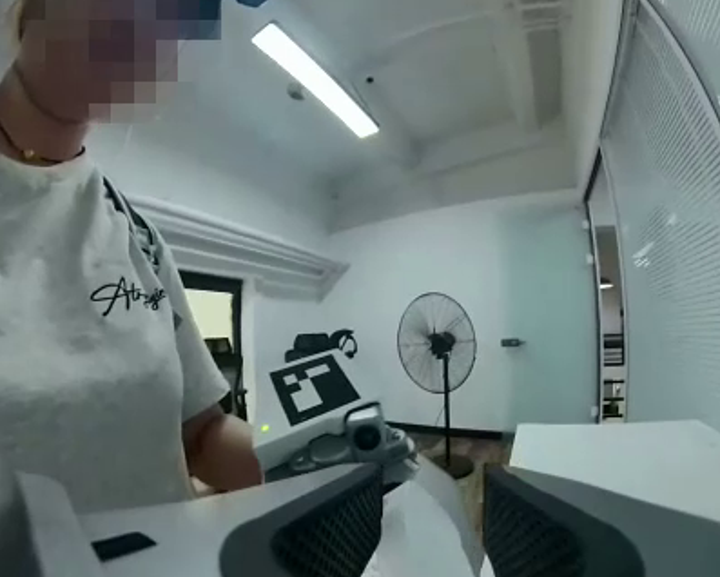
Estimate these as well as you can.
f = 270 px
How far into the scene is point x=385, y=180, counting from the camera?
About 346 cm
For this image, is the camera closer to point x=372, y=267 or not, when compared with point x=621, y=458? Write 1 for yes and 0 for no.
0
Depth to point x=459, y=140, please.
About 293 cm
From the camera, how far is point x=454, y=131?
About 290 cm
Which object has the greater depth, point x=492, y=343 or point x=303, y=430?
Point x=492, y=343
